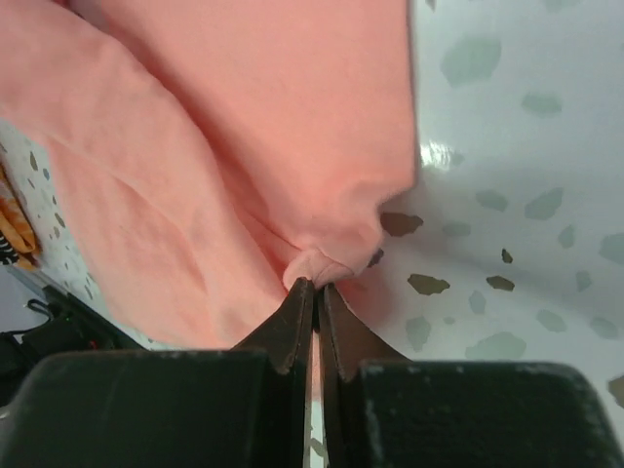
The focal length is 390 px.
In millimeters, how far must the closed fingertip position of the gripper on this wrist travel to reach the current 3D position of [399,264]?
48

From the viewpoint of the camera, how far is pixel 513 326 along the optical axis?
15.6 cm

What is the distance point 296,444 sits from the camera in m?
0.065

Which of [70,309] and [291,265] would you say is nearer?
[291,265]

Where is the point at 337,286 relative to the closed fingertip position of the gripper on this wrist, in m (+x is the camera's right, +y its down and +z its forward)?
(0.011, 0.007, 0.057)

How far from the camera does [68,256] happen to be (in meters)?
0.463

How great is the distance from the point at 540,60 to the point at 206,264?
7.12 inches

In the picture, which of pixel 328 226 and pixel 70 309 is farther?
pixel 70 309

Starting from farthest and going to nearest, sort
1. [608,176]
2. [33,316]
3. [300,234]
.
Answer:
[33,316] → [300,234] → [608,176]

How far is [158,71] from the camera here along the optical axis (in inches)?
8.43

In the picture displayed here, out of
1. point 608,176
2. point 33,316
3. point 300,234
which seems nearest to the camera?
point 608,176

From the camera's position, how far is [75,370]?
0.033 meters

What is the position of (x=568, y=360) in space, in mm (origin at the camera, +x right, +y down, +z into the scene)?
(97, 47, 148)

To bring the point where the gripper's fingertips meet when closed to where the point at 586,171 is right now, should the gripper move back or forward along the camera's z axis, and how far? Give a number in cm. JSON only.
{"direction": "back", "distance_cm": 3.0}

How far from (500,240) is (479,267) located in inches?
0.60

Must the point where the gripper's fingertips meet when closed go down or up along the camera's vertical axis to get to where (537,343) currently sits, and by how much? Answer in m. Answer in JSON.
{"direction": "down", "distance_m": 0.024}

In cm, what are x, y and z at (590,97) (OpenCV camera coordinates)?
(8.0, -4.2, 11.2)

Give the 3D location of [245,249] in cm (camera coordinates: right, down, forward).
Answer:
(-3.9, 0.5, 20.0)

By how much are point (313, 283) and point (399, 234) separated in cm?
5.4

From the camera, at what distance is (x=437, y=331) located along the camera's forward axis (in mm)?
180

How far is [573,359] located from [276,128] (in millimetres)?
159

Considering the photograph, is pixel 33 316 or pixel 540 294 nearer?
pixel 540 294

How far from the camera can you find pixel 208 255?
0.704ft

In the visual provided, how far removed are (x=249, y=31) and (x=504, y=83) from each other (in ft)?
0.367

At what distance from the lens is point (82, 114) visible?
0.746 ft

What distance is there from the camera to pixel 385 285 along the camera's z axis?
0.615ft
